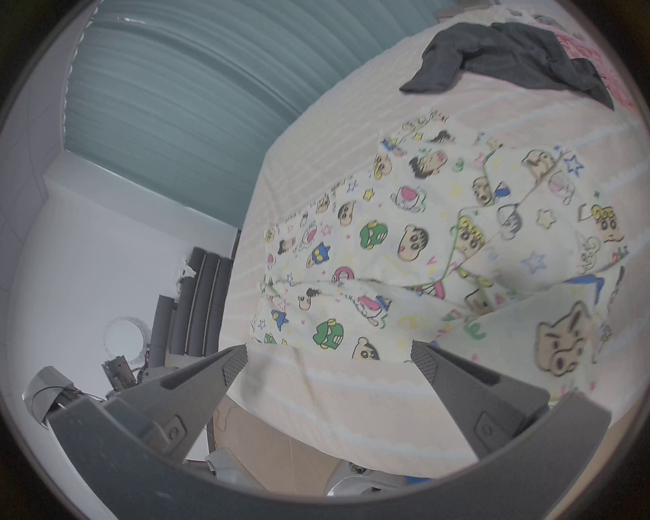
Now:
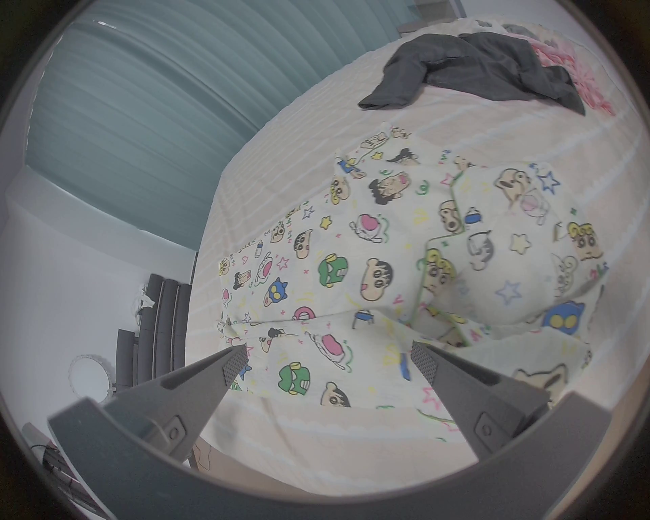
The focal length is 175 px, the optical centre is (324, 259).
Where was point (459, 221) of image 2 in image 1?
[490, 195]
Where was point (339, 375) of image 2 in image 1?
[371, 331]
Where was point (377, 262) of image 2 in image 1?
[414, 228]
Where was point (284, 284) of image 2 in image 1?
[327, 248]
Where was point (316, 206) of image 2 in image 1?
[359, 180]
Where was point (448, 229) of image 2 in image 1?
[480, 201]
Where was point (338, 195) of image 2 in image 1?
[380, 170]
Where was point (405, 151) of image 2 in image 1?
[443, 133]
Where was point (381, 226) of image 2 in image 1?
[419, 197]
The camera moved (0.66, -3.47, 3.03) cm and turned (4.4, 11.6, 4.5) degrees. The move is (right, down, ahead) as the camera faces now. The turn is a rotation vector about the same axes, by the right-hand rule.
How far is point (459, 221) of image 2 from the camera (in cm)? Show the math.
Same point in image 1: (490, 195)
Lens distortion: too large to triangulate
Depth ~ 16.0 cm
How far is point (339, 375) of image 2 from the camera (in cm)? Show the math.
Same point in image 1: (371, 331)
Lens distortion: too large to triangulate
Depth ~ 17.5 cm
